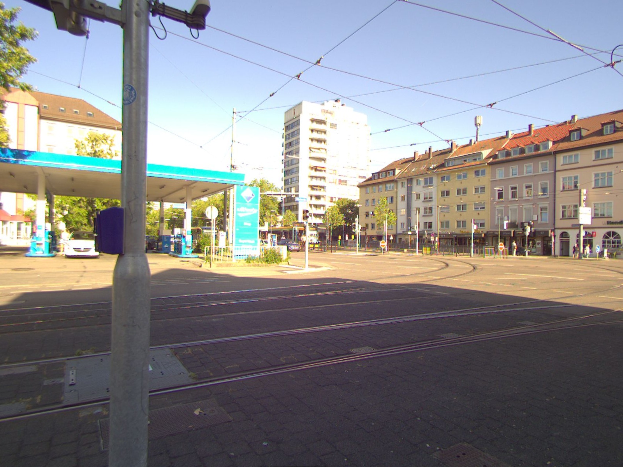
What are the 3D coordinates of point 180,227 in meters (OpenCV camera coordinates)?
(-9.29, -0.39, 26.86)

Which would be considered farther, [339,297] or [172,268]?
[172,268]

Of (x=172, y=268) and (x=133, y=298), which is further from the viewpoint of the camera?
(x=172, y=268)

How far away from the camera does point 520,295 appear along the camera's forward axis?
9.54 m

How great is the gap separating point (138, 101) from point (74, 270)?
50.1 feet

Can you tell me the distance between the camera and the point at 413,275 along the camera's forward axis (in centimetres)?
1437

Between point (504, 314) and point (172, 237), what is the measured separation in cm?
2398

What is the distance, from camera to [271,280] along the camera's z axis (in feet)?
40.0

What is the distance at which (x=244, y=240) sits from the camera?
64.9 feet

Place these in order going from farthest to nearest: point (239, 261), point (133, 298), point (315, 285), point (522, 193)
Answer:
point (522, 193)
point (239, 261)
point (315, 285)
point (133, 298)

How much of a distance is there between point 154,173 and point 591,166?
182ft

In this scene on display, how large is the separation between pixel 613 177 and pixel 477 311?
5588 centimetres

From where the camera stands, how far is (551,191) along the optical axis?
5614 cm

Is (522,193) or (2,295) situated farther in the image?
(522,193)

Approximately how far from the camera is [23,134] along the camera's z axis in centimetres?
4736

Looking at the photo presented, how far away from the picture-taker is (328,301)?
822cm

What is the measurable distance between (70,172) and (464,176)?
62.1 metres

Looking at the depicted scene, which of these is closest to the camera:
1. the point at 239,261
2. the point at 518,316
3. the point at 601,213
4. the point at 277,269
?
the point at 518,316

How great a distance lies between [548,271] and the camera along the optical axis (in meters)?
16.9

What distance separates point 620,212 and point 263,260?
168ft

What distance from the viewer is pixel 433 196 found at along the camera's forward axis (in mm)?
73690

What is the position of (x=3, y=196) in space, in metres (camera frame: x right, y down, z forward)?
(-38.11, -4.37, 46.23)

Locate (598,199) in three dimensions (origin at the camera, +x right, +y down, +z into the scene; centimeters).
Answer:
(3746, -426, 5147)
